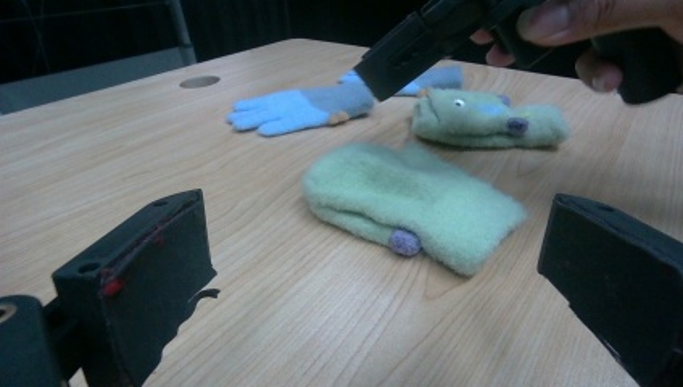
how wide the green mitten located at (x=411, y=200) is? (in cm) Just the number.
10.7
How far does the small eye located at (x=459, y=104) lie from the point of view of this shot? (in cm) Just the number.
28.5
I'd like the distance from the camera to the green mitten located at (x=411, y=200). (in cm) Just the number.
18.7
